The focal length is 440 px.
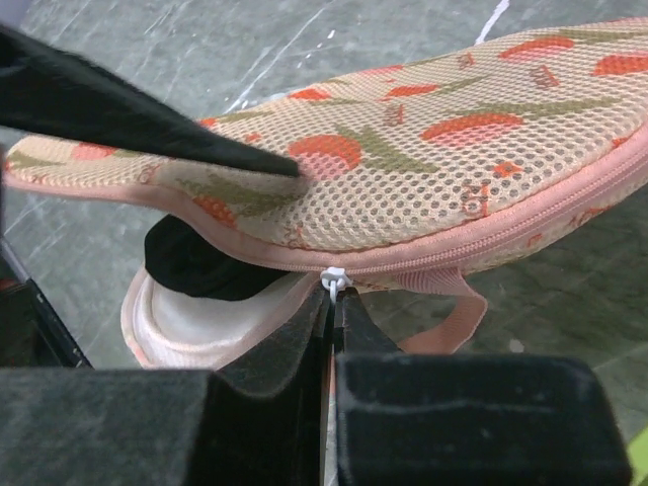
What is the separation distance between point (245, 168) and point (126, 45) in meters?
0.377

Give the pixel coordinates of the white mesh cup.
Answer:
(199,324)

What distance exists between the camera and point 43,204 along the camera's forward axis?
44.6 centimetres

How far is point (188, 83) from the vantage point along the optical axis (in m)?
0.371

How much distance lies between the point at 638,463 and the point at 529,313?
0.098 metres

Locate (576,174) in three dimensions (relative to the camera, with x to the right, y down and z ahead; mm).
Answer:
(67, -18, 112)

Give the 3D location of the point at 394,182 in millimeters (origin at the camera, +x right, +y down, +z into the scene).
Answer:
(21, -18, 129)

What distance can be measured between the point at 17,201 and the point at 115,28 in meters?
0.203

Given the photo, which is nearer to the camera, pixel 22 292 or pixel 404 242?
pixel 404 242

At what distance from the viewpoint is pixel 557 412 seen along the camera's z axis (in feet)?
0.099

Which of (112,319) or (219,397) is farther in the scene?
(112,319)

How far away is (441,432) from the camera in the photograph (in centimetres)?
3.0

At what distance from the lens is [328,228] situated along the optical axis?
0.434ft

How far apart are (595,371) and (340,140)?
0.166m

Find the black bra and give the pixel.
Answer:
[195, 265]

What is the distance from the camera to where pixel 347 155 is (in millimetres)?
146

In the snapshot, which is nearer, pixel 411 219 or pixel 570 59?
pixel 411 219

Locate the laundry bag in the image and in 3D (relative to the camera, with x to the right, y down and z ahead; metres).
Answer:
(442, 153), at (0.036, -0.027, 0.131)

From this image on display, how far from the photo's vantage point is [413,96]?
168mm

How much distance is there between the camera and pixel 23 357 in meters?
0.150
